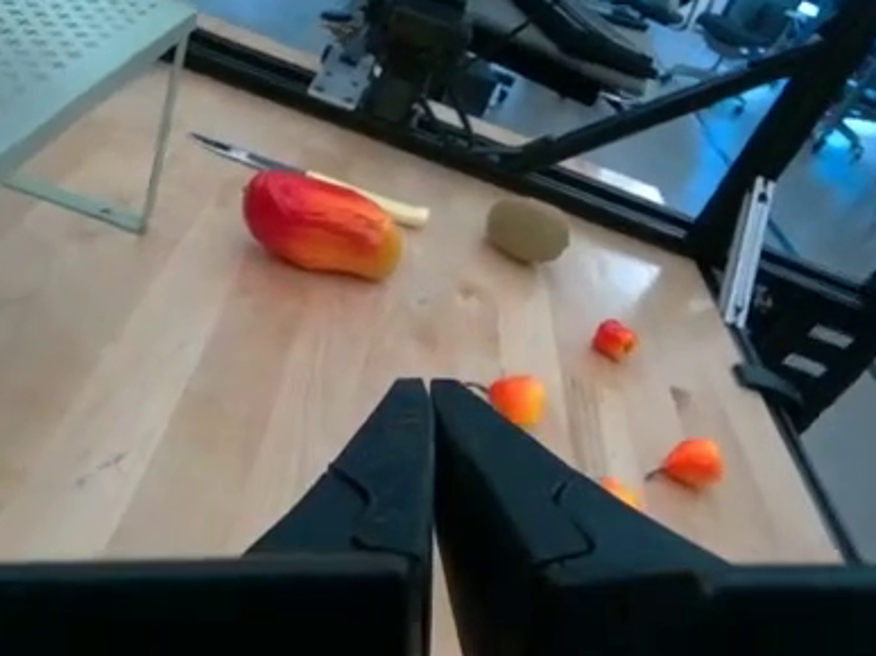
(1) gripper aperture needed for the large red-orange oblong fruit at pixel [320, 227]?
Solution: 0.060 meters
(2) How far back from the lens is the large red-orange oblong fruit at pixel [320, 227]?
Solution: Roughly 0.492 meters from the viewpoint.
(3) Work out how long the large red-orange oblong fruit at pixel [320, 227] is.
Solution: around 0.116 meters
